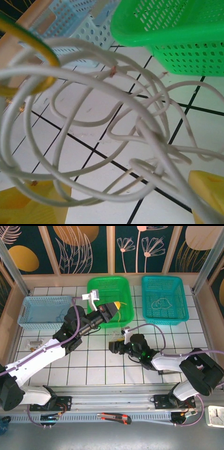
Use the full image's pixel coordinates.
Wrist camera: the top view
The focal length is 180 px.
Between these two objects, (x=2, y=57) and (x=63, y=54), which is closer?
(x=63, y=54)

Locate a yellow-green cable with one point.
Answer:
(31, 37)

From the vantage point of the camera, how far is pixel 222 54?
6.28 inches

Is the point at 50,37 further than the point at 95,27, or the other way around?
the point at 50,37

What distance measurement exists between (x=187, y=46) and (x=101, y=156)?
0.17m

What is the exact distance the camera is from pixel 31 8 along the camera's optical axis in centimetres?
60.6

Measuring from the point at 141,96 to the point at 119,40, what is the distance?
3.79 inches

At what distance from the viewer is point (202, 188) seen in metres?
0.07

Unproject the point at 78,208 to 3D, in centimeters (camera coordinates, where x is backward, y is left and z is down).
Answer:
(-22.7, 4.1, 11.9)

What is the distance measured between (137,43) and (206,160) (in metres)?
0.12

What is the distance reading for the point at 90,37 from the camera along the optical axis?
349 millimetres

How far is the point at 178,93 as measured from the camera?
23.1cm

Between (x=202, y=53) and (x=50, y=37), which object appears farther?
(x=50, y=37)

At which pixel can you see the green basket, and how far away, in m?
(198, 52), 0.169 m

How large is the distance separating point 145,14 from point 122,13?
0.124ft

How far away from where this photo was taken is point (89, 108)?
1.056ft

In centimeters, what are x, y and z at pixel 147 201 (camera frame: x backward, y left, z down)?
(-18.4, -3.6, 9.1)

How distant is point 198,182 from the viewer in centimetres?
7.6

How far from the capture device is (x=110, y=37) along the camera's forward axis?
1.258 feet
